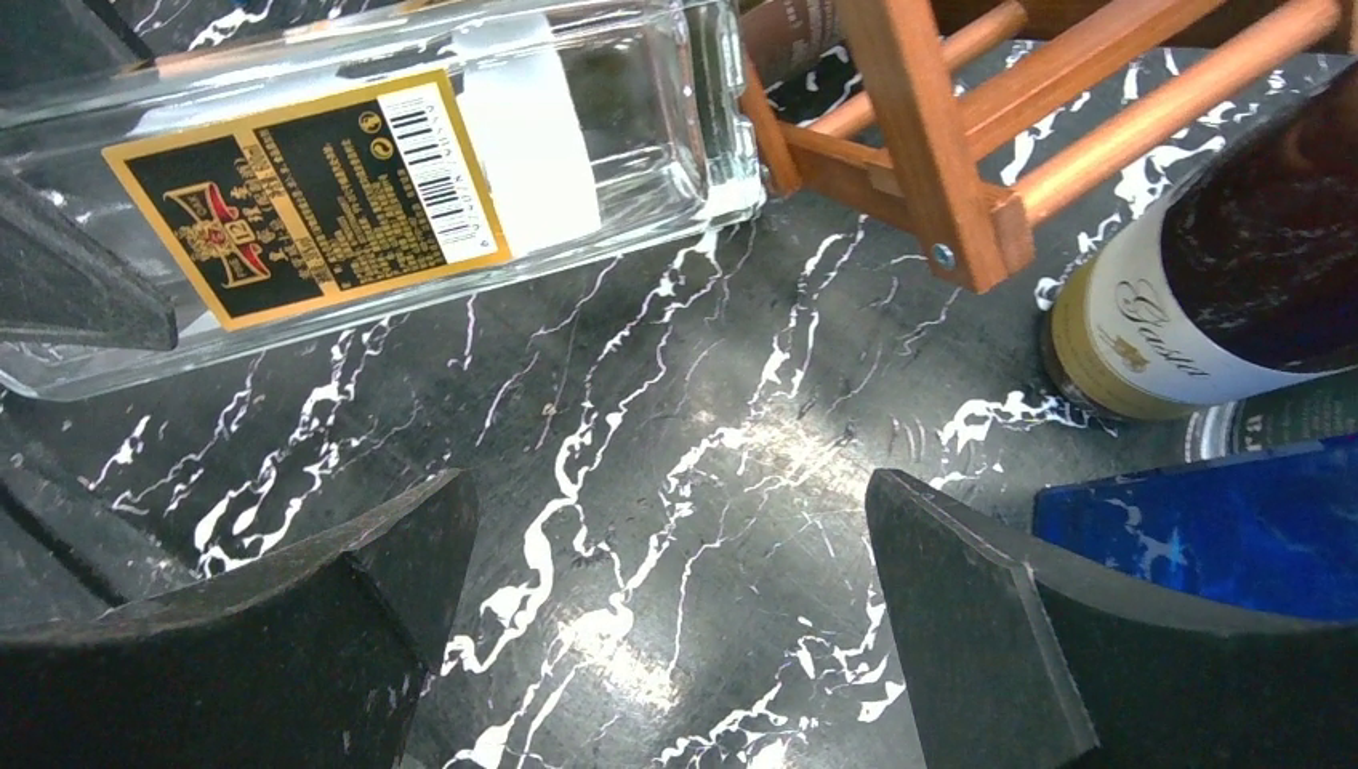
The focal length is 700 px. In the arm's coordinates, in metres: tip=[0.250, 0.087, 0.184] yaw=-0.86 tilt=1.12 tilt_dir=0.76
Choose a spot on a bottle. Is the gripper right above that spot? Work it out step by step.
Bottle: pixel (1205, 316)
Spot straight below the gripper: (711, 525)
Gap right in the picture ≈ 0.156 m
Gap up in the picture ≈ 0.053 m
Picture right, in the arm's axes = (cos(yaw), sin(yaw)) = (cos(-0.86), sin(-0.86)) = (0.652, -0.758)
Picture up, in the arm's axes = (-sin(yaw), cos(yaw)) = (0.758, 0.652)
Move = gap right · picture right + gap up · picture up = 0.156 · (0.652, -0.758) + 0.053 · (0.758, 0.652) = (0.142, -0.084) m
Goal = tip + move = (0.250, 0.087) + (0.142, -0.084) = (0.392, 0.003) m
Distance to move = √(0.142² + (-0.084)²) = 0.165 m
Lined up (within 0.02 m)? 0.165 ≥ 0.02, so no
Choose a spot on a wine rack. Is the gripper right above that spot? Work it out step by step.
Wine rack: pixel (912, 183)
Spot straight below the gripper: (711, 525)
Gap right in the picture ≈ 0.057 m
Gap up in the picture ≈ 0.070 m
Picture right, in the arm's axes = (cos(yaw), sin(yaw)) = (cos(-0.86), sin(-0.86)) = (0.652, -0.758)
Picture up, in the arm's axes = (-sin(yaw), cos(yaw)) = (0.758, 0.652)
Move = gap right · picture right + gap up · picture up = 0.057 · (0.652, -0.758) + 0.070 · (0.758, 0.652) = (0.090, 0.002) m
Goal = tip + move = (0.250, 0.087) + (0.090, 0.002) = (0.340, 0.089) m
Distance to move = √(0.090² + 0.002²) = 0.090 m
Lined up (within 0.02 m)? 0.090 ≥ 0.02, so no
